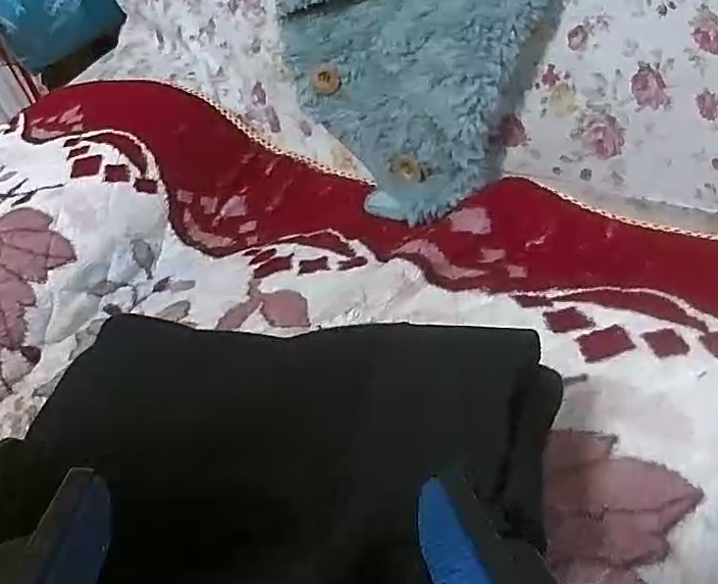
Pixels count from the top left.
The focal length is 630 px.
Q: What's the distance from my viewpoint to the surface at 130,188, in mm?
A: About 539 mm
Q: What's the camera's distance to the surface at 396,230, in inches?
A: About 18.6 in
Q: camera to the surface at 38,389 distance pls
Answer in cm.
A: About 41.6 cm
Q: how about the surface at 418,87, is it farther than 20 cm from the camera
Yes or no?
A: Yes
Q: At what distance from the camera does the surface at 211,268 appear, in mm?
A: About 503 mm
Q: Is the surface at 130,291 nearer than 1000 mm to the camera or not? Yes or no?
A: Yes
